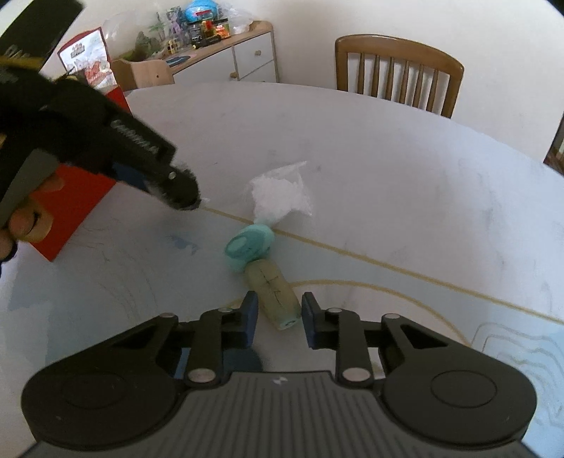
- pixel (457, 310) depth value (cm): 14.7
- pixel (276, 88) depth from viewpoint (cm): 39.7
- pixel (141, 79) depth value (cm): 55.2
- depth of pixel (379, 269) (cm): 17.5
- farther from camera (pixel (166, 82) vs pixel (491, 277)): pixel (166, 82)
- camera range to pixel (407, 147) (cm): 26.2
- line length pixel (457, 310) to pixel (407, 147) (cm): 19.3
